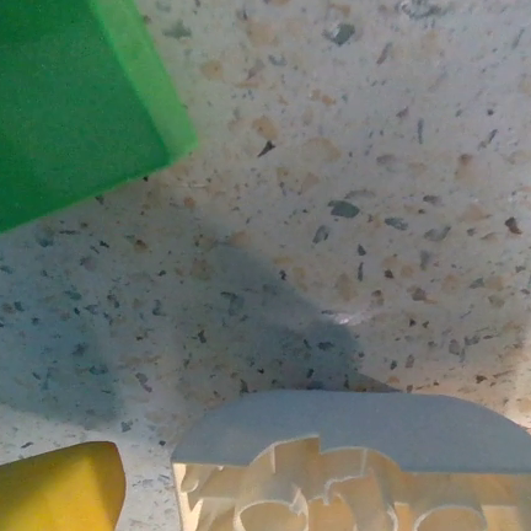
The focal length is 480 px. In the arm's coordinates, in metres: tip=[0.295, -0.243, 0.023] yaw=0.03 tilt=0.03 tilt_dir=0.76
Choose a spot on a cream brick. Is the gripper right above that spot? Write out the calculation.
Cream brick: at (358, 492)
Where the gripper would land: (327, 470)
Gap right in the image ≈ 0.006 m
Gap up in the image ≈ 0.002 m
Image right, in the arm's axes = (cos(yaw), sin(yaw)) = (cos(0.03), sin(0.03)) = (1.000, 0.030)
Image up, in the arm's axes = (-sin(yaw), cos(yaw)) = (-0.030, 1.000)
Move = gap right · image right + gap up · image up = 0.006 · (1.000, 0.030) + 0.002 · (-0.030, 1.000) = (0.006, 0.002) m
Target = tip + move = (0.295, -0.243) + (0.006, 0.002) = (0.301, -0.241) m
Distance to move = √(0.006² + 0.002²) = 0.006 m
Lined up (within 0.02 m)? 0.006 < 0.02, so yes
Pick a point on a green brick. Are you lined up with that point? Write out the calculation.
Green brick: at (38, 98)
Where the gripper would land: (327, 470)
Gap right in the image ≈ -0.036 m
Gap up in the image ≈ 0.068 m
Image right, in the arm's axes = (cos(yaw), sin(yaw)) = (cos(0.03), sin(0.03)) = (1.000, 0.030)
Image up, in the arm's axes = (-sin(yaw), cos(yaw)) = (-0.030, 1.000)
Move = gap right · image right + gap up · image up = -0.036 · (1.000, 0.030) + 0.068 · (-0.030, 1.000) = (-0.038, 0.067) m
Target = tip + move = (0.295, -0.243) + (-0.038, 0.067) = (0.257, -0.176) m
Distance to move = √((-0.038)² + 0.067²) = 0.077 m
Lined up (within 0.02 m)? 0.077 ≥ 0.02, so no
